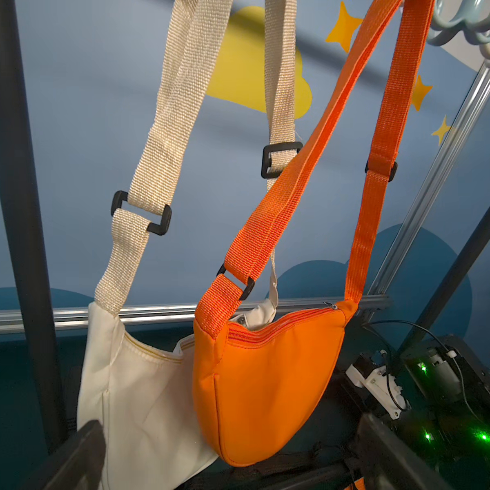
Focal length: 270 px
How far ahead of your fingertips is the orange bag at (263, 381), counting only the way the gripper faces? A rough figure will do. That'd be 0.09 m.
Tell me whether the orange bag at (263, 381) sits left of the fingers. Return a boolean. False
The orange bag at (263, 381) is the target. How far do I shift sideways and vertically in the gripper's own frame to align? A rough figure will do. Go 0.03 m to the right and 0.08 m down.
